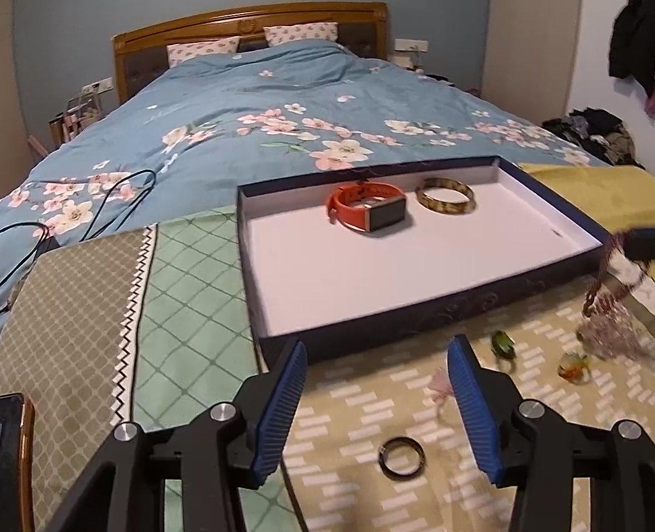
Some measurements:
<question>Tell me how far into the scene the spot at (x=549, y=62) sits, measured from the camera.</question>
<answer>159.1 centimetres</answer>
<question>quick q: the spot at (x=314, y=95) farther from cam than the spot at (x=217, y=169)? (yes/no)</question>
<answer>yes</answer>
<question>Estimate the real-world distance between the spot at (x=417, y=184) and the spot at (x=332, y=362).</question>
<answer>23.5 centimetres</answer>
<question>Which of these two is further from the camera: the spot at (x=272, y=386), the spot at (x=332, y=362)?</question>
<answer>the spot at (x=332, y=362)</answer>
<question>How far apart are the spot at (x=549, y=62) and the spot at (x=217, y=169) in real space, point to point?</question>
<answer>220.1 centimetres</answer>
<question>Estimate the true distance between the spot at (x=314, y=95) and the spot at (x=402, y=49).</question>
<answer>147.9 centimetres</answer>
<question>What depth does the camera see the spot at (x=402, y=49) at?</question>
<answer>210.9 centimetres</answer>
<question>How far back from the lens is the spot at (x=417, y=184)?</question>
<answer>35.8 centimetres</answer>
